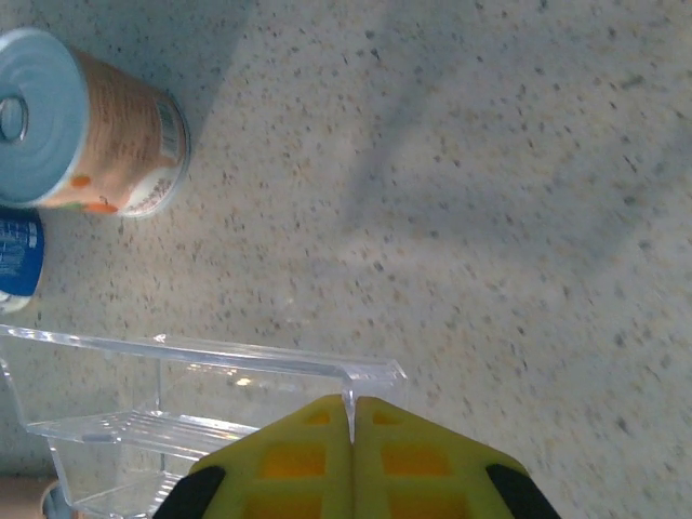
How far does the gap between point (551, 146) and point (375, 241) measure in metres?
0.081

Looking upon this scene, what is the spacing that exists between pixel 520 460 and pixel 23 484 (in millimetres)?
277

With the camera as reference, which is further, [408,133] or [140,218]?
[140,218]

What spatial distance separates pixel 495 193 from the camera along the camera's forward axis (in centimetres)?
17.3

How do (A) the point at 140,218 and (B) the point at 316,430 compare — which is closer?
(B) the point at 316,430

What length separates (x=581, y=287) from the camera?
163 mm

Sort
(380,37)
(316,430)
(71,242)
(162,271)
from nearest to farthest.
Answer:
(316,430)
(380,37)
(162,271)
(71,242)

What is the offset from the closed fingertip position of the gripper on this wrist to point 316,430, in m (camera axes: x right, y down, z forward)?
(-0.007, -0.005, -0.018)

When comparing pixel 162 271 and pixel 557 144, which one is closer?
pixel 557 144

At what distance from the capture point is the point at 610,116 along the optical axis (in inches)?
6.29

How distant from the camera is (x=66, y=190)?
17.8 centimetres

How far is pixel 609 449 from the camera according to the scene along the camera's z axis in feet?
0.522

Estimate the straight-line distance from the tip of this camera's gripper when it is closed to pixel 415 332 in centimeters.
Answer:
9.6

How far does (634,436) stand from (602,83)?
134 mm

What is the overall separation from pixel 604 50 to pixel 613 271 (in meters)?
0.085

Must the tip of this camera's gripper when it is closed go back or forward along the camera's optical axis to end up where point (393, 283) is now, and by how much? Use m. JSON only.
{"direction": "forward", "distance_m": 0.095}

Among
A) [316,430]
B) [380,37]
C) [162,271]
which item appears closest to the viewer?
[316,430]

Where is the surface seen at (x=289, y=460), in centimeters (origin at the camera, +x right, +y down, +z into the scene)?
(-1.0, 3.3, 7.1)

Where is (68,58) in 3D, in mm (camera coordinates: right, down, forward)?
(-113, -83, 170)

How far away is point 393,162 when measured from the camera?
18.8 centimetres

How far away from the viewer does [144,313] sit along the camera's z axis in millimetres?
235

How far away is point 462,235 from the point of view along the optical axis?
17.8cm

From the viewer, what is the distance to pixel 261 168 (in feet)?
0.690

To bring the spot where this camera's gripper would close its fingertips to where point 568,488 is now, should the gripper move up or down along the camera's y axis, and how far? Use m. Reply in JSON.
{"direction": "down", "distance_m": 0.053}

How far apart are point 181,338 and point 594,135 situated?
0.211 meters

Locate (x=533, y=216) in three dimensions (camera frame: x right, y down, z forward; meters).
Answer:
(0.074, -0.019, 0.169)

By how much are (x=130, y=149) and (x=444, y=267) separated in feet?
0.492
